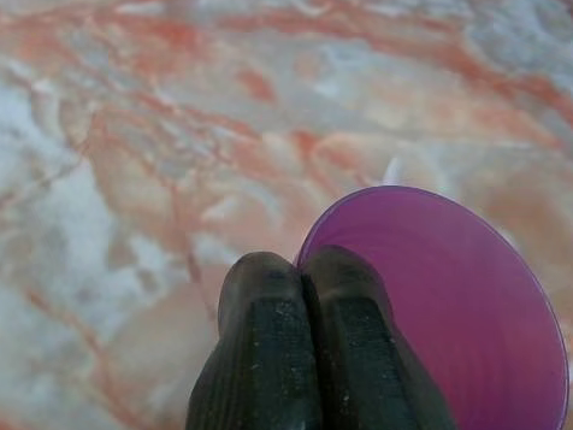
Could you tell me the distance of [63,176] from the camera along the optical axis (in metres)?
0.206

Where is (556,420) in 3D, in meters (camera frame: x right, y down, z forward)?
(0.067, 0.051, 0.120)

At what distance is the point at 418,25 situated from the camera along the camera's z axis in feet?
1.320

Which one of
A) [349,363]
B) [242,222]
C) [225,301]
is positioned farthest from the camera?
[242,222]

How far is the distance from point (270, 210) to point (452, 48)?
0.251 meters

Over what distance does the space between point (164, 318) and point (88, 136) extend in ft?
0.317

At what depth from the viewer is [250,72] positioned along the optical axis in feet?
0.957

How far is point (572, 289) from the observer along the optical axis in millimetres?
277

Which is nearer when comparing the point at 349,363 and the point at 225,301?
the point at 349,363

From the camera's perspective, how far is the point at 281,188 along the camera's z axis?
24.5cm

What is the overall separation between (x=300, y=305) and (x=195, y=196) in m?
0.155

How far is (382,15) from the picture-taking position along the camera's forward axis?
0.391 metres

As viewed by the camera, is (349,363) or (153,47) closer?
(349,363)

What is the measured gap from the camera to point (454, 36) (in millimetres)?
413

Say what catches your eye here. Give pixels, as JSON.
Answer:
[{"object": "cup", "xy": [456, 316]}]

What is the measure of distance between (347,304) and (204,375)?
0.91 inches

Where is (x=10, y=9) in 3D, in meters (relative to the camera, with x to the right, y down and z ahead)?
(-0.146, -0.109, 0.255)

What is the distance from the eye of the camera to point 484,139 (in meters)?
0.337
